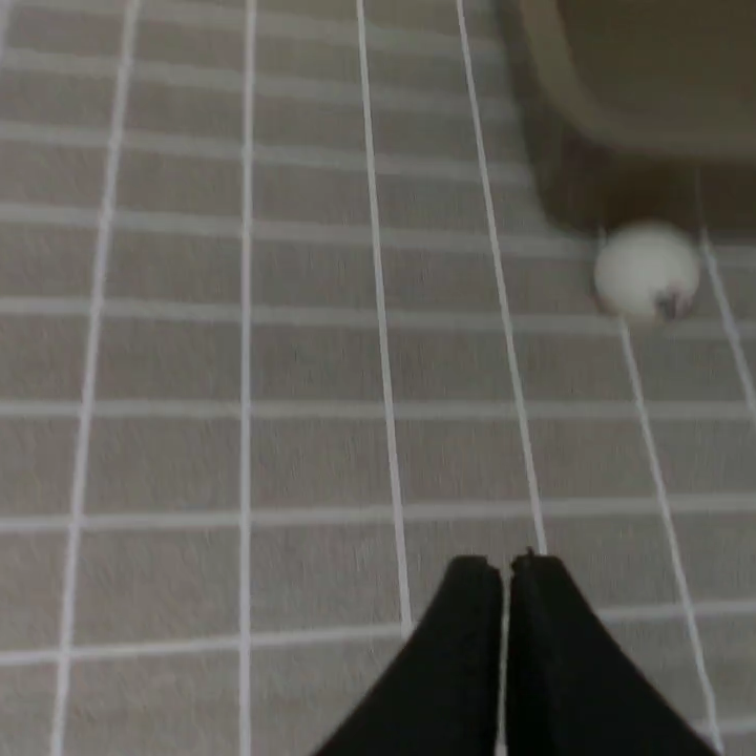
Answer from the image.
Judging by the image, how wide do you think the ball is?
roughly 0.041 m
